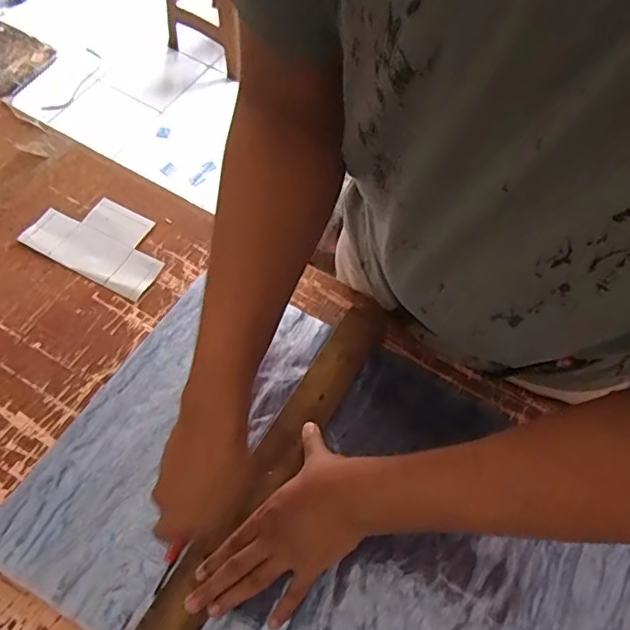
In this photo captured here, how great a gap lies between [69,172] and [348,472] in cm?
55.4

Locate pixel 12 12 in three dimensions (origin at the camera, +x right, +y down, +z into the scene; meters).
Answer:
(-1.289, -1.270, 2.348)

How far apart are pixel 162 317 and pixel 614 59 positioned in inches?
19.77

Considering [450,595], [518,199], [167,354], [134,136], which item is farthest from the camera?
[134,136]

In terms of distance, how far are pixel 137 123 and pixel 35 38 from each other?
70.0cm

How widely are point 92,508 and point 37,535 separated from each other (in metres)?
0.05

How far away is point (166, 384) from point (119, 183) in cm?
29.9

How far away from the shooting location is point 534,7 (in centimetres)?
19.6

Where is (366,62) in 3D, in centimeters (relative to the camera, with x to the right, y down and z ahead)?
(2.5, -12.6, 27.9)

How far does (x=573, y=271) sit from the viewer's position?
0.28 m

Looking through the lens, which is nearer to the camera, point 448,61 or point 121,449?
point 448,61

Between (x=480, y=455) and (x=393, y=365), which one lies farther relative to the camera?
(x=393, y=365)

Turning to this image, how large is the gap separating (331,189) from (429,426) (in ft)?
0.97

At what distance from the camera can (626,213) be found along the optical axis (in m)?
0.23

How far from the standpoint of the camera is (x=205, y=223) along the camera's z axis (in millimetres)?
677

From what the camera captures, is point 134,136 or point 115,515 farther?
point 134,136

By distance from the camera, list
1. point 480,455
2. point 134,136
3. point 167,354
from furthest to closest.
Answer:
point 134,136 > point 167,354 > point 480,455

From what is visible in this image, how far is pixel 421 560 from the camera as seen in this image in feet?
1.56

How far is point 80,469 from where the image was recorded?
0.50 metres

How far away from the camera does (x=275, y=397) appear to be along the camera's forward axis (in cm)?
55.4

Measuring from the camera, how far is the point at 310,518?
0.43 meters

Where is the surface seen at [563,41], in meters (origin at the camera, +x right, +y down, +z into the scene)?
(0.088, -0.096, 0.198)

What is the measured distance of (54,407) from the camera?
538 mm
